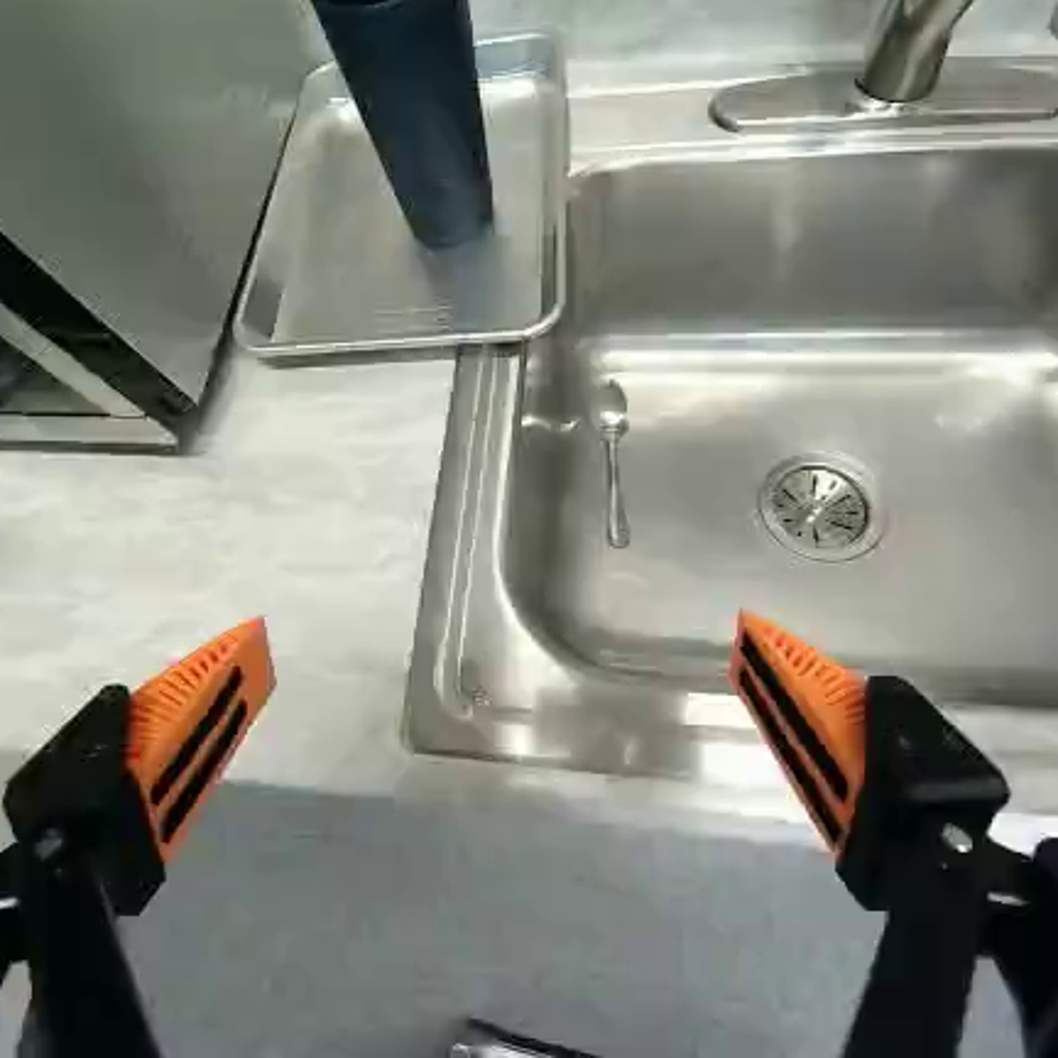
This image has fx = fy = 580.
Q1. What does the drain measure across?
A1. 10.1 centimetres.

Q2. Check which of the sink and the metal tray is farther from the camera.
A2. The metal tray.

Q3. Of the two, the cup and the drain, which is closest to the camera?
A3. The cup.

